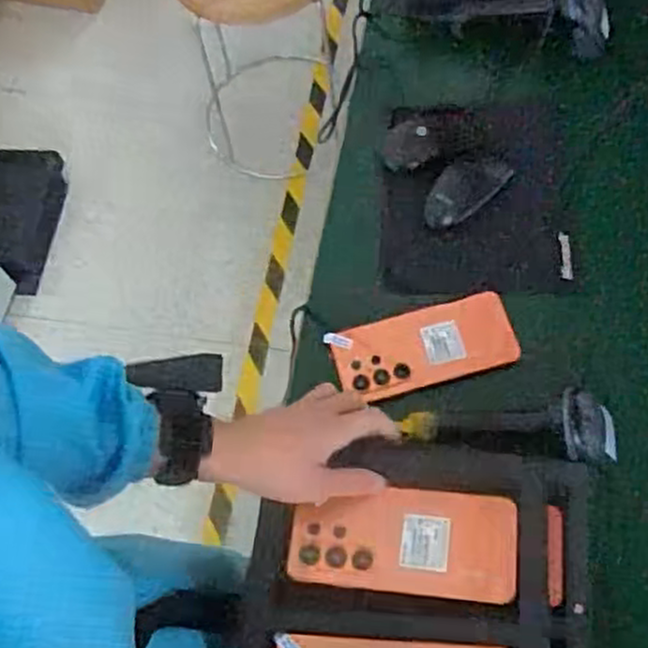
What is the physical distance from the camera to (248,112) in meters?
1.68

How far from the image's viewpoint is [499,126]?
30.67 inches

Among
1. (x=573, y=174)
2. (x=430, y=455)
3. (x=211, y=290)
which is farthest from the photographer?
(x=211, y=290)

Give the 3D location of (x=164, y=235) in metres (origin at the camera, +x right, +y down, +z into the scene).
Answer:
(-0.347, -0.192, 1.652)

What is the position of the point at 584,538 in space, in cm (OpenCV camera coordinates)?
(20.0, 16.5, 56.8)

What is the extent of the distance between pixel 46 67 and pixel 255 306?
2.603 ft

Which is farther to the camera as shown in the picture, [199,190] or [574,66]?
[199,190]

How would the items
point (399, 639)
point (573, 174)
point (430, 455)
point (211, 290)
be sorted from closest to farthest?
point (399, 639), point (430, 455), point (573, 174), point (211, 290)

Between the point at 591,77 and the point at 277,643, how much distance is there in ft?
2.13

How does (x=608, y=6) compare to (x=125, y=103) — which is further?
(x=125, y=103)

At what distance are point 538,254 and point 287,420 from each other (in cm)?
32.4

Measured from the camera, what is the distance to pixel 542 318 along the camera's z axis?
703 mm

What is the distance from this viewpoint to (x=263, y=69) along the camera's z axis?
1724 mm

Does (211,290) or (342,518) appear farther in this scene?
(211,290)

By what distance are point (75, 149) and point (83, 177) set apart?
65 millimetres

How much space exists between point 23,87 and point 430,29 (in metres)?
1.21

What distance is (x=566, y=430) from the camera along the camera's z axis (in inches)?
23.57

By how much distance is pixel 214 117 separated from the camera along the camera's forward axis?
5.496 ft

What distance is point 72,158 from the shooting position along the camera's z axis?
5.573 ft

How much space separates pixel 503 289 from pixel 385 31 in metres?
0.36

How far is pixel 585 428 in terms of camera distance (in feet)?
1.95

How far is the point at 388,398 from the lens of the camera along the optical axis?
683 millimetres

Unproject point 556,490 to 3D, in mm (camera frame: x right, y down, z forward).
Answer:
(184, 132, 586)
